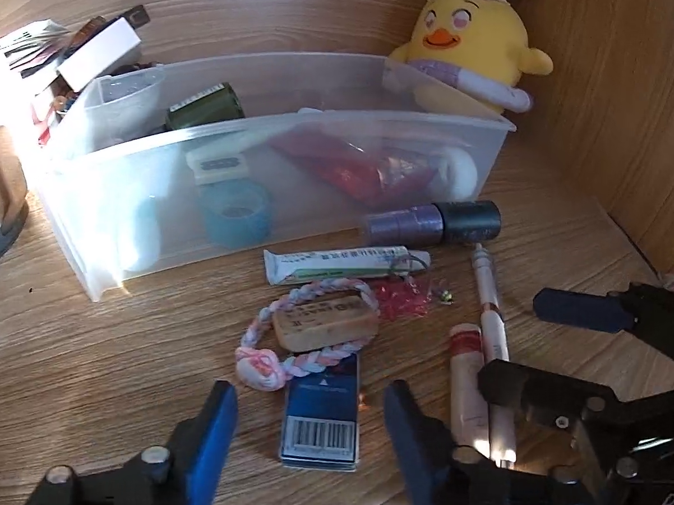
From the image, the width of the tape roll is estimated at 3.2 centimetres.
The distance from the camera to the translucent bin located at <378, 138> is 14.9 centimetres.
From the viewpoint of this photo, the tape roll is 15.3 centimetres away.
The white tube located at <469, 421> is at a depth of 11.8 centimetres.
